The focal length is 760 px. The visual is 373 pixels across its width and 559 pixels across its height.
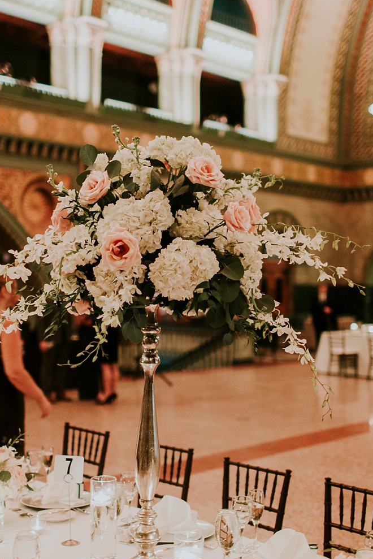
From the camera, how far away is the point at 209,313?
7.82ft

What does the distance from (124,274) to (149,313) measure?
22cm

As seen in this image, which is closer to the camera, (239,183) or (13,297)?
(239,183)

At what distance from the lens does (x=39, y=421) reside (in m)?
8.50

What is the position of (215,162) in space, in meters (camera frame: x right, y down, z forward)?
(0.09, -0.36, 2.35)

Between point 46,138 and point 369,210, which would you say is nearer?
point 46,138

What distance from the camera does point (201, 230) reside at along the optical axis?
7.63ft

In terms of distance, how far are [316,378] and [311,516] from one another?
3.33m

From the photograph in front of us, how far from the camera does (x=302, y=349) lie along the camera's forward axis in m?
2.33

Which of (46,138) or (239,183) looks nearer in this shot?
(239,183)

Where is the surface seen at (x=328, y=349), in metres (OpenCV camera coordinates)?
(2.51, 1.24, 13.49)

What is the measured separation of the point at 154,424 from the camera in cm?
247

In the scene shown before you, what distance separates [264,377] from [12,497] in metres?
10.6

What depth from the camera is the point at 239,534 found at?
2471 mm

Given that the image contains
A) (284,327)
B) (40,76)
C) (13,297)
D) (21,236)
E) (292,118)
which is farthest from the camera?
(292,118)

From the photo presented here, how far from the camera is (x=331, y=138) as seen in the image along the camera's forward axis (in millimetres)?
19381

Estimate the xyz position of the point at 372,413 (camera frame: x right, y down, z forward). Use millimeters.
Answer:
(2330, 1676, 9557)

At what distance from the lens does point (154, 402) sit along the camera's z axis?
2.46 m

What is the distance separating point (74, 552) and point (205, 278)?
1083 millimetres

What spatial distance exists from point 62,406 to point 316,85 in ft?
39.9

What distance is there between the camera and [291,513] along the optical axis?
17.8 feet

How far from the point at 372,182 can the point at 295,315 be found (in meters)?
4.10

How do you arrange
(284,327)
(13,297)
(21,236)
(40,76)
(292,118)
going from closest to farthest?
1. (284,327)
2. (13,297)
3. (21,236)
4. (40,76)
5. (292,118)
